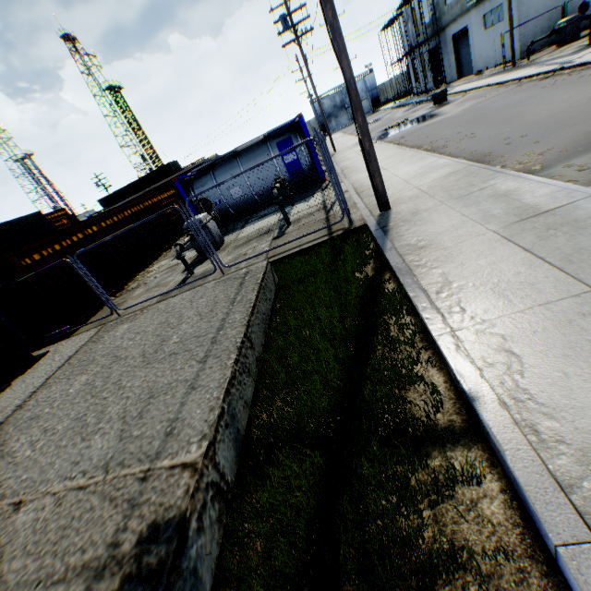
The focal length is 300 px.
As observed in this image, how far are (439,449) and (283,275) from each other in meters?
4.77

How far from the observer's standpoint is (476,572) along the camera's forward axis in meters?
1.64

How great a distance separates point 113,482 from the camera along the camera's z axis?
8.84 feet

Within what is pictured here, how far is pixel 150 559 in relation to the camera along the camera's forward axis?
6.45 ft

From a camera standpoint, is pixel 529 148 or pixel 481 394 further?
pixel 529 148

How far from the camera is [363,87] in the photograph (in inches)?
2030

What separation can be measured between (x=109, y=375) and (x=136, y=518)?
9.79ft

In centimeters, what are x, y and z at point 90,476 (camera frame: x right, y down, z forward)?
(-200, 177, 289)

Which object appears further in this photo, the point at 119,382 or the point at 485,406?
the point at 119,382

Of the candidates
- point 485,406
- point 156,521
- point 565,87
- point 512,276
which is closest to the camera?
point 156,521

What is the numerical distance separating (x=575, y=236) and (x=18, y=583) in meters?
6.37

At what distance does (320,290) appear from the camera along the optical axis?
5.23m

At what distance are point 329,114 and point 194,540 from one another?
205 ft

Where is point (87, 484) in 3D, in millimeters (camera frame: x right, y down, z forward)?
(-1983, 1799, 2814)

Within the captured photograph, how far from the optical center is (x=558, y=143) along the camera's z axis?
22.1 ft

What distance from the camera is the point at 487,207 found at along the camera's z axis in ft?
17.0

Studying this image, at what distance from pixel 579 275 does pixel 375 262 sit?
2923 millimetres

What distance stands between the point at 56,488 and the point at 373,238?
20.5 feet

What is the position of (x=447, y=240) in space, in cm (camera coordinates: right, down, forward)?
(247, -89, 480)

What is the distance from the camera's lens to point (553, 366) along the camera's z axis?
7.97ft

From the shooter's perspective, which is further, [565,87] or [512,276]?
[565,87]

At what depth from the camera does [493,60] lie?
24703 mm

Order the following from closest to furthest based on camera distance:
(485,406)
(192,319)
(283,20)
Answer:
1. (485,406)
2. (192,319)
3. (283,20)
